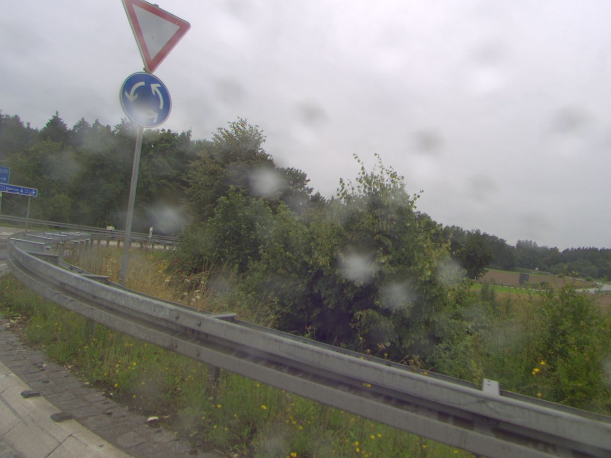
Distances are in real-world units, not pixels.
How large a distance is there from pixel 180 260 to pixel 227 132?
30.8ft

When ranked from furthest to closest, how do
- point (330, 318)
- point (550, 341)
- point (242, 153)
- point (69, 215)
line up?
point (69, 215)
point (242, 153)
point (330, 318)
point (550, 341)

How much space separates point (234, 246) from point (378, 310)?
5855 mm

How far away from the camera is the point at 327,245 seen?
317 inches

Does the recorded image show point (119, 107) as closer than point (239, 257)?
Yes

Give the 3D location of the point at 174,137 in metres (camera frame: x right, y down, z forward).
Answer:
(-1.58, -1.07, 5.75)

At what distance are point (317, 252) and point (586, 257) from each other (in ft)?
14.0

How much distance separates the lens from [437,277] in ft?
23.0

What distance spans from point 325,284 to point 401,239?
1632 mm

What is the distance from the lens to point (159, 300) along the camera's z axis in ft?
19.9

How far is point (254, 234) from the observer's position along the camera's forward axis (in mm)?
12495

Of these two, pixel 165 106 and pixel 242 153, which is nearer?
pixel 165 106

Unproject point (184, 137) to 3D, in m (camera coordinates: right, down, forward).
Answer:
(-1.48, -1.08, 5.82)

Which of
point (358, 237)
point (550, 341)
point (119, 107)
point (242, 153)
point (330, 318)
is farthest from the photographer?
point (242, 153)

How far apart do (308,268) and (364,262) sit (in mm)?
1392

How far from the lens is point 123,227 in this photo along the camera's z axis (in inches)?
1891

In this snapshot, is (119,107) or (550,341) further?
(119,107)

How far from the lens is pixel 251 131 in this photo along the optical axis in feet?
64.7

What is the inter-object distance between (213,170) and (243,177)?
1.25m

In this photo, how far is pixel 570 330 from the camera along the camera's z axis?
516 cm

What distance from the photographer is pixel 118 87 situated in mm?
5450

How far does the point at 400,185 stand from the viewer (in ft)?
27.7

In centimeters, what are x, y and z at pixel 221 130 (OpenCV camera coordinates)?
(-360, -408, 2029)
